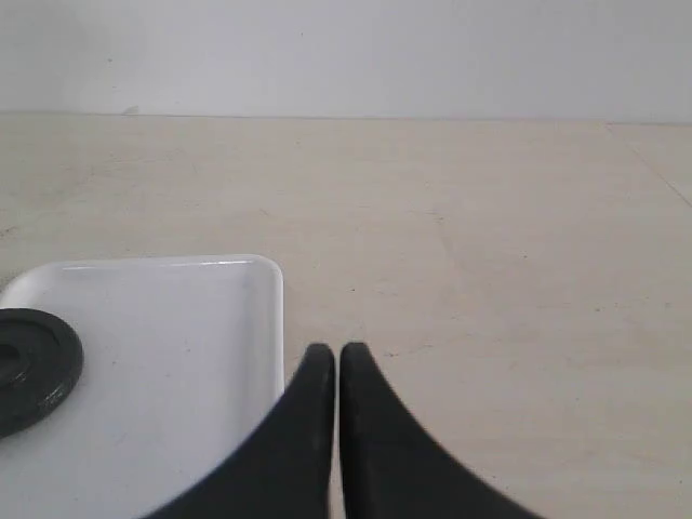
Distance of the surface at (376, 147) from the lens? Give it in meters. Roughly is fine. 0.60
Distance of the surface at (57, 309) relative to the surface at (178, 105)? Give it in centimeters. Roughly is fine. 35
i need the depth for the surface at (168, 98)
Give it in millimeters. 642
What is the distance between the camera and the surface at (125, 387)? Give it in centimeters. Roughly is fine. 32
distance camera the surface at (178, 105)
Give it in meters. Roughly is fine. 0.65
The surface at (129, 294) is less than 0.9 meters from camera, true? Yep.
